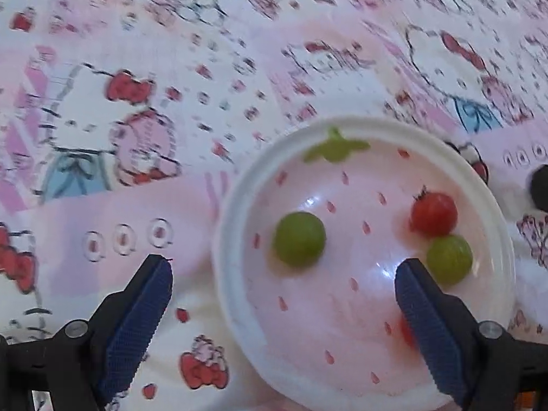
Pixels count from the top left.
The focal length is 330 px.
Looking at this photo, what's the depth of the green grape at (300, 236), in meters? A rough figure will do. 0.18
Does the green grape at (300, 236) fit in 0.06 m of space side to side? Yes.
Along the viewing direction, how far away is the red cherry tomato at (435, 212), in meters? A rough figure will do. 0.20
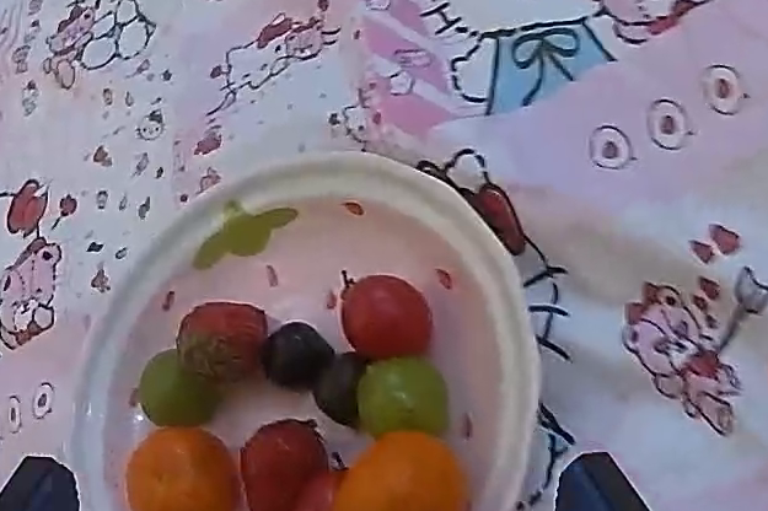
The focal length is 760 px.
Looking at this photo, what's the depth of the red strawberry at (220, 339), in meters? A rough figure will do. 0.28
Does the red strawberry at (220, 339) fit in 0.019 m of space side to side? No.
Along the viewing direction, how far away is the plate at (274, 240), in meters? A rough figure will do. 0.32
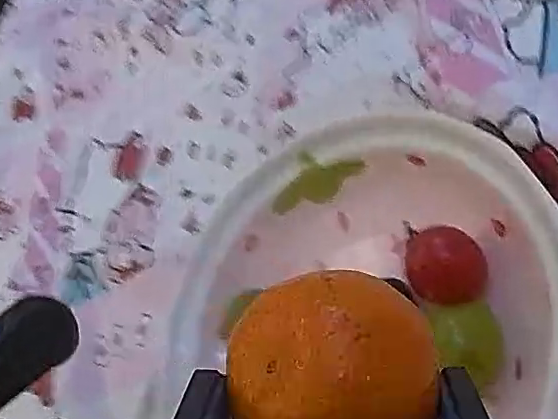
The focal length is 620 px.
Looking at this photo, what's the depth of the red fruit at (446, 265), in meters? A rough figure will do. 0.22
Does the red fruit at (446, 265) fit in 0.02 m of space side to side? No.
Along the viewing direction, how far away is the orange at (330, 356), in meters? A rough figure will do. 0.11
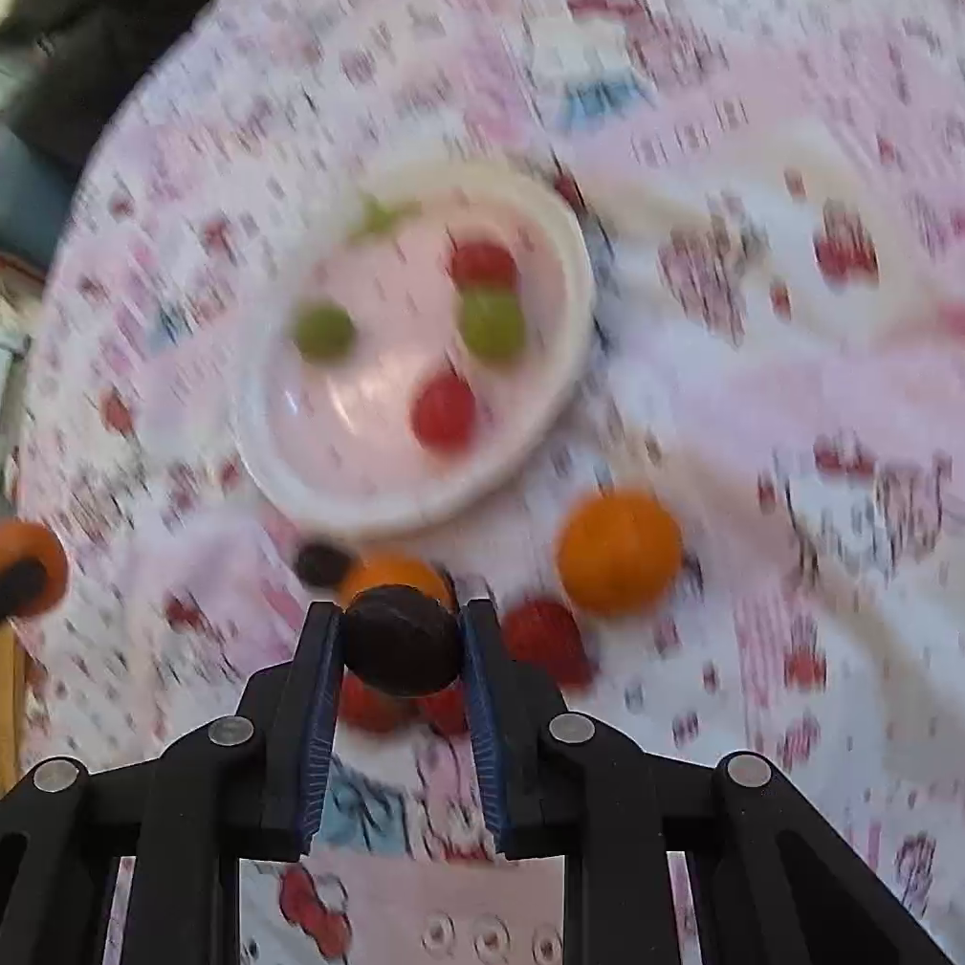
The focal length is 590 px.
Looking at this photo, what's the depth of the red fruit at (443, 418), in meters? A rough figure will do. 0.25
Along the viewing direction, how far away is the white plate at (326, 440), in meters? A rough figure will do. 0.30
